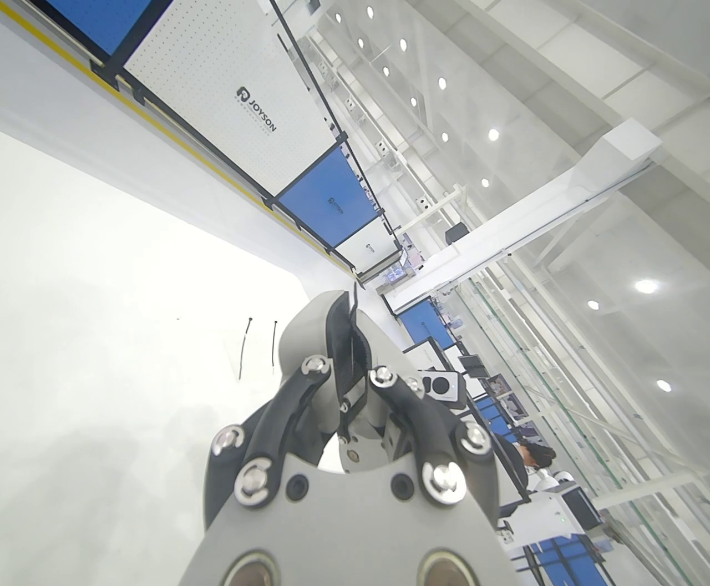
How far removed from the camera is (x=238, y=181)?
194.5cm

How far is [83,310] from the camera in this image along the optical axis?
0.247 metres

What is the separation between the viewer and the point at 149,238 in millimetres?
355

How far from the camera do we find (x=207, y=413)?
301mm

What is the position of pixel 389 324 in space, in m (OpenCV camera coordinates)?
(0.550, 0.338, 3.332)

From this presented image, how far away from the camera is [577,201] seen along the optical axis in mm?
2449

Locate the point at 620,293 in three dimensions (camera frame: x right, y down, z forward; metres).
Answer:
(3.506, -0.083, 3.196)

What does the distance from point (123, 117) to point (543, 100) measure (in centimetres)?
433.5

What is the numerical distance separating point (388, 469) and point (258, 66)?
6.921ft

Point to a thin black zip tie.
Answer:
(356,293)

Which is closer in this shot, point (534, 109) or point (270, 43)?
point (270, 43)

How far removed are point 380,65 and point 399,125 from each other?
116.6 centimetres

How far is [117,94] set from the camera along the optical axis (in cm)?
131.6

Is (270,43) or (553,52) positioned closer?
(270,43)

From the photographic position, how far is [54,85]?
1041 millimetres

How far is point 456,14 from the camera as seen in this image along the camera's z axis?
3.586 metres

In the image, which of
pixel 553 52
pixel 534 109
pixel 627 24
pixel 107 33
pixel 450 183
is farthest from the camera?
pixel 450 183

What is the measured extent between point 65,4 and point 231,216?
106.1 cm
